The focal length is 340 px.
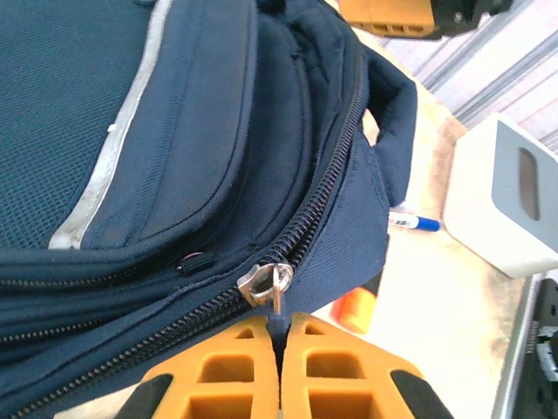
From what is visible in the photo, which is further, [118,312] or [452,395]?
[452,395]

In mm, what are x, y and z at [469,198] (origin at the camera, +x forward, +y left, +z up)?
(365, -210, 9)

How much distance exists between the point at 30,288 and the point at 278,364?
76mm

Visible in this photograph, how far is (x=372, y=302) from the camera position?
28.6cm

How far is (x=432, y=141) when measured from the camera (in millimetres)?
454

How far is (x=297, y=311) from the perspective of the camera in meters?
0.097

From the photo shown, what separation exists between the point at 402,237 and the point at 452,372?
0.131 m

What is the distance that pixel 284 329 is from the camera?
3.10 inches

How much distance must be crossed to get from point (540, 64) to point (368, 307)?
0.439 metres

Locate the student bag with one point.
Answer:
(175,131)

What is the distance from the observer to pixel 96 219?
0.103 meters

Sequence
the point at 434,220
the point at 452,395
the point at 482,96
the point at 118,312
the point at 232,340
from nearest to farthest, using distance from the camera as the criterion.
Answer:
1. the point at 232,340
2. the point at 118,312
3. the point at 452,395
4. the point at 434,220
5. the point at 482,96

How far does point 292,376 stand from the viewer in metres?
0.062

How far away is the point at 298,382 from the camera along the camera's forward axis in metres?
0.060

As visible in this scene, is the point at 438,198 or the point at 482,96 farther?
the point at 482,96

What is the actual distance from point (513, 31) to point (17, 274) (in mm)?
597

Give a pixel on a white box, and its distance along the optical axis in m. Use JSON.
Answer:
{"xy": [510, 196], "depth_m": 0.361}

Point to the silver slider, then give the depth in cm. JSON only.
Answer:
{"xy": [259, 285], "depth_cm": 7.5}

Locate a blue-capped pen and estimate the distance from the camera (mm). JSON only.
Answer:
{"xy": [414, 223], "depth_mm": 353}

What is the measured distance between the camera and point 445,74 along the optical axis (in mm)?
535

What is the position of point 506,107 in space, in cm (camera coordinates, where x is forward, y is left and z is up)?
(51.4, -35.4, 15.2)

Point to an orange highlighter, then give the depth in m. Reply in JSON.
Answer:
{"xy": [353, 309], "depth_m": 0.277}
